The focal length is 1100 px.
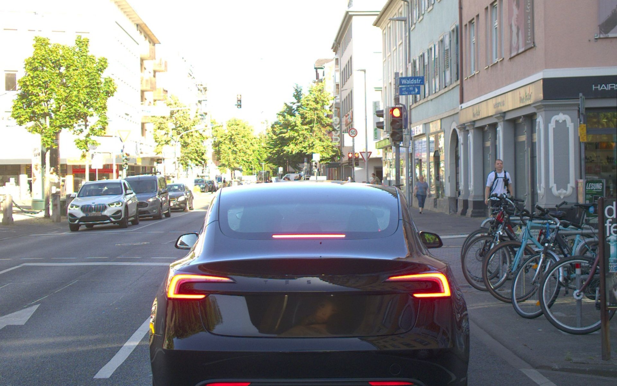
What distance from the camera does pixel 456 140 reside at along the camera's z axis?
43.6 metres

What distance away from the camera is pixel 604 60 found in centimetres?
2685

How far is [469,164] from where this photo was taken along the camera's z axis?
39.3 meters

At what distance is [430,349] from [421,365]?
0.10 m

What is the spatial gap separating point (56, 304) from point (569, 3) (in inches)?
707

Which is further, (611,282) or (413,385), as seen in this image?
(611,282)

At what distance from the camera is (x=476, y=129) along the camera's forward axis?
38953 millimetres

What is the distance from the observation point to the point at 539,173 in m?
30.0

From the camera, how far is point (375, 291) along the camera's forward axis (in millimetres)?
5831

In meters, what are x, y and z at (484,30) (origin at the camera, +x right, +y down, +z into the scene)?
(6.12, -5.44, 37.95)

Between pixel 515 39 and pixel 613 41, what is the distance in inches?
212

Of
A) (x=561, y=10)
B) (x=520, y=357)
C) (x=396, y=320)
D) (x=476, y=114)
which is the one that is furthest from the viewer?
(x=476, y=114)

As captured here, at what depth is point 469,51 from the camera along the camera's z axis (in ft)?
132

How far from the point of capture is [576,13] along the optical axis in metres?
27.1

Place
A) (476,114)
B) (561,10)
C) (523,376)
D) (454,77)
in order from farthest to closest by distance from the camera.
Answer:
(454,77) → (476,114) → (561,10) → (523,376)

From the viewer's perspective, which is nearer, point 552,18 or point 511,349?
point 511,349

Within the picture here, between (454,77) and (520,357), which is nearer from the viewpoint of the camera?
(520,357)

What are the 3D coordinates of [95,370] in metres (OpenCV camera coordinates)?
(-1.66, 1.42, 8.69)

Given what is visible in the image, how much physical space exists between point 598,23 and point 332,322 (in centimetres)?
2283

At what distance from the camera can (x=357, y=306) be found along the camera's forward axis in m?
5.71

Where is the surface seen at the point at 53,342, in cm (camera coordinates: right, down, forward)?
(-234, 140, 1017)

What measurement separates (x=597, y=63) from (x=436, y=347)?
2243cm

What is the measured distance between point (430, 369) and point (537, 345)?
4160mm
